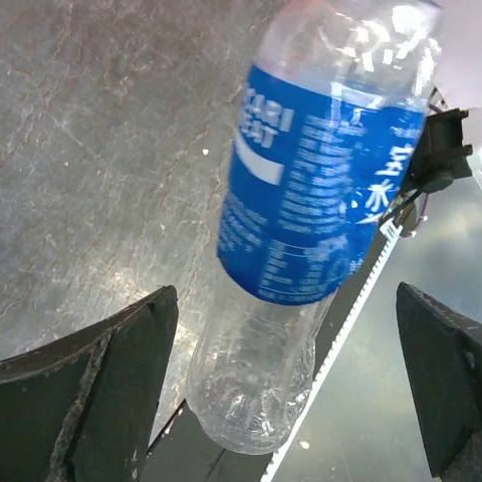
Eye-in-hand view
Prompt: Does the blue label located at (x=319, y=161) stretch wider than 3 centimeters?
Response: Yep

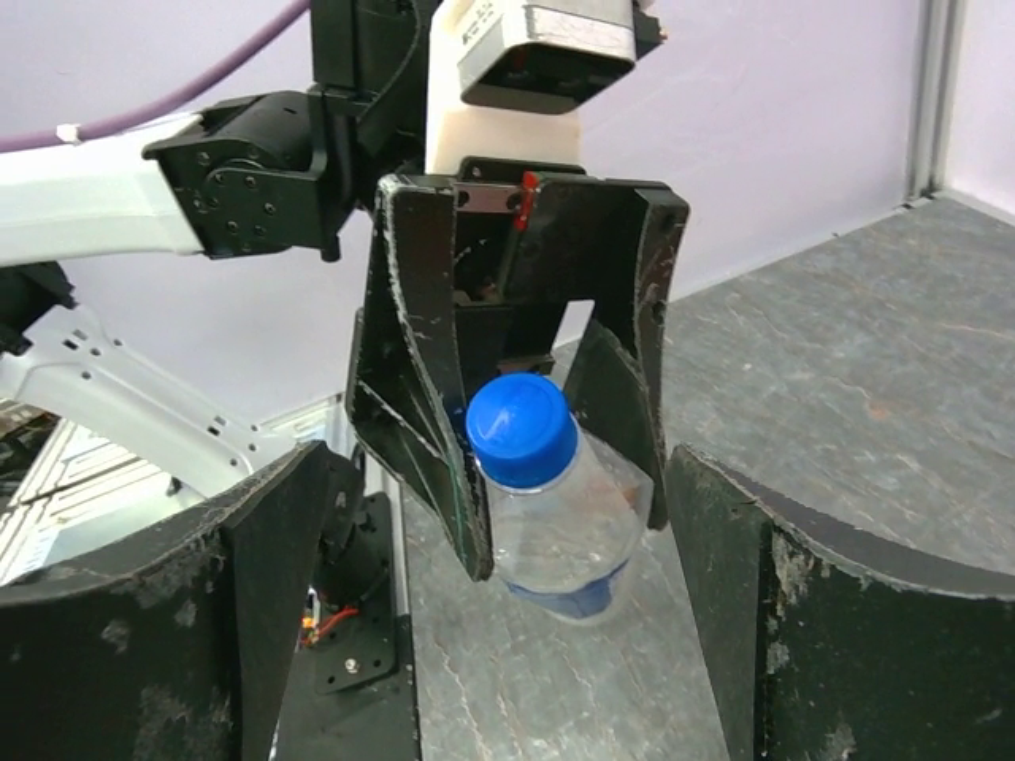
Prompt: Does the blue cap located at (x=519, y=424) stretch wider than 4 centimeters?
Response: Nope

